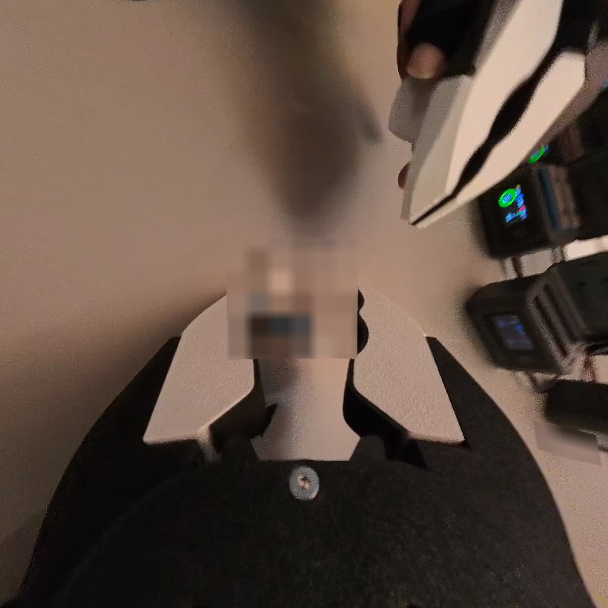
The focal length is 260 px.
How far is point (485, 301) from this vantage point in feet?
0.717

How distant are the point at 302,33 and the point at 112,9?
0.431ft

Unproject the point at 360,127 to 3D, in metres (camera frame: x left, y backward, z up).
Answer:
(-0.047, -0.215, 0.149)

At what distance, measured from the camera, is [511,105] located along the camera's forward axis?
4.51 inches

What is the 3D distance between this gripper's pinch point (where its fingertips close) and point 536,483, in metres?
0.113

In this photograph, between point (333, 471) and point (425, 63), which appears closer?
point (333, 471)

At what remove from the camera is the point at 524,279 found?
21.2cm

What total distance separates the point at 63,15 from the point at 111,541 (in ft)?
0.782

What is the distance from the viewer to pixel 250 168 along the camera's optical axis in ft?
0.558

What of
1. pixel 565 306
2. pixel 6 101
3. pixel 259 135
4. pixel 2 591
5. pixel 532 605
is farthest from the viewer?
pixel 565 306

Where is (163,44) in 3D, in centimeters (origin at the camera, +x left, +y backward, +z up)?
(8.7, -15.8, 16.1)

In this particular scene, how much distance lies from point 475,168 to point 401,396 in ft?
0.375

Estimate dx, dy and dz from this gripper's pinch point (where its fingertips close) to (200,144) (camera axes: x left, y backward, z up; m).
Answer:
(0.064, -0.015, 0.091)

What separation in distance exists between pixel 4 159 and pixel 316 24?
24.1cm

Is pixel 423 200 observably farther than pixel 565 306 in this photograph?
No

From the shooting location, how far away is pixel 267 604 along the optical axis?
37mm

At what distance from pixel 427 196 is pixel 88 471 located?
150mm

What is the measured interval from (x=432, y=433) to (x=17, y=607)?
0.171 metres

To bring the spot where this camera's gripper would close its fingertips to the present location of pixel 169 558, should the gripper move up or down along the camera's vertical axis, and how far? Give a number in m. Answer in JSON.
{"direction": "down", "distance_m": 0.049}

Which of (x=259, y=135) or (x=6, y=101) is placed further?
(x=259, y=135)

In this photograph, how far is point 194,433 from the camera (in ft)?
0.202

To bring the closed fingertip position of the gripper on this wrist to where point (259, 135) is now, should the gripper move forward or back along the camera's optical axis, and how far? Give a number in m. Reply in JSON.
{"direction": "forward", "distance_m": 0.032}

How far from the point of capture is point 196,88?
0.533 feet

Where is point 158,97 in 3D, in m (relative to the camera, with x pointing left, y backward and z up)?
(0.087, -0.152, 0.123)

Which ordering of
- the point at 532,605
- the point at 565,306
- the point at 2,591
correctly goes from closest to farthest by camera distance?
1. the point at 532,605
2. the point at 2,591
3. the point at 565,306

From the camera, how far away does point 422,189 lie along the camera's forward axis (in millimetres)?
119

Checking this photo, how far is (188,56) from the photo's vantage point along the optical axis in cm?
16.3
